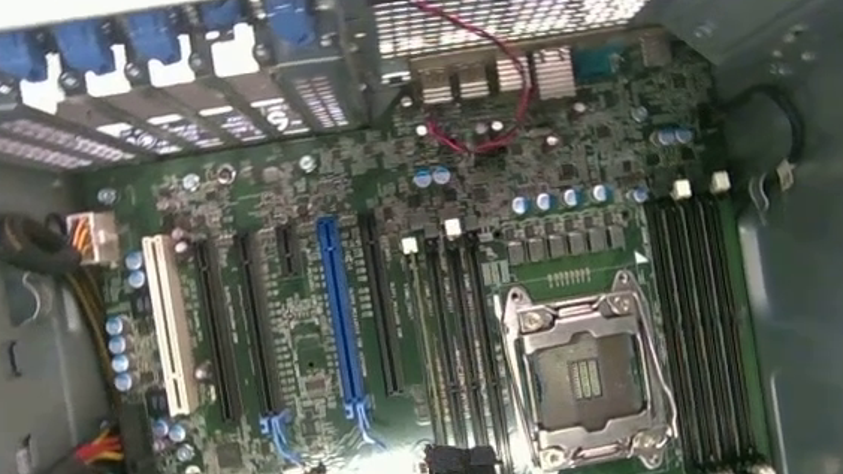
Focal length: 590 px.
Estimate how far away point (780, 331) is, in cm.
28.7
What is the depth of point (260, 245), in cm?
29.6
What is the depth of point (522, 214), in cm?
30.1
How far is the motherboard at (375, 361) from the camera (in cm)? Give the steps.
Actual size ≈ 32.0 cm
Endpoints: (125, 404), (745, 299)
Apparent size = √((745 − 125)² + (404 − 299)²) = 629 px
Distance from the camera = focal length × actual size / apparent size = 590 × 32.0 / 629 = 30.0 cm
